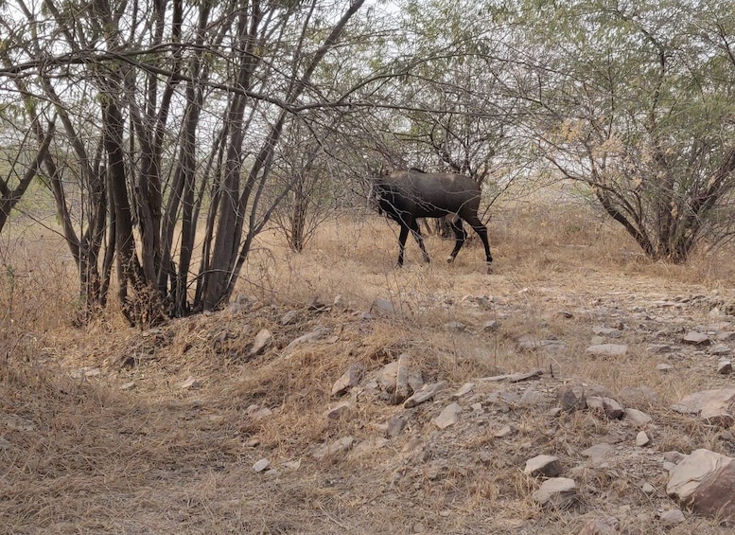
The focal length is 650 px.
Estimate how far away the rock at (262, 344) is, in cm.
508.2
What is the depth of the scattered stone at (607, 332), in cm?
534.4
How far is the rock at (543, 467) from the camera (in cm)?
290.8
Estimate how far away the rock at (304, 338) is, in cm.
491.4
